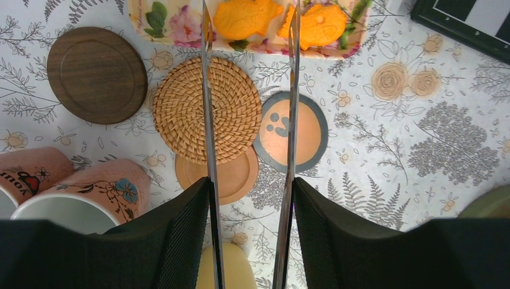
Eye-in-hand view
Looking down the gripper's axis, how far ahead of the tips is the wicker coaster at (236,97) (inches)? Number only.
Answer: 4.8
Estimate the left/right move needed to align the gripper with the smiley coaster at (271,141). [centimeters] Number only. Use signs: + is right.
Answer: 1.9
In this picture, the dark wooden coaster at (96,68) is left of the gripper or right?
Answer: left
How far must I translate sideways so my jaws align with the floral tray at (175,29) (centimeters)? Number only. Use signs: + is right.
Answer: -7.3
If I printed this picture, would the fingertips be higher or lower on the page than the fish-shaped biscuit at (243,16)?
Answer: Lower
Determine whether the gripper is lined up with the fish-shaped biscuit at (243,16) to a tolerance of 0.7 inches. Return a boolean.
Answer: False
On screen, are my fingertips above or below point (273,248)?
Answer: Above
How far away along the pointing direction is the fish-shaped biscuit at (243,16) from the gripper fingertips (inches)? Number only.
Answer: 5.9
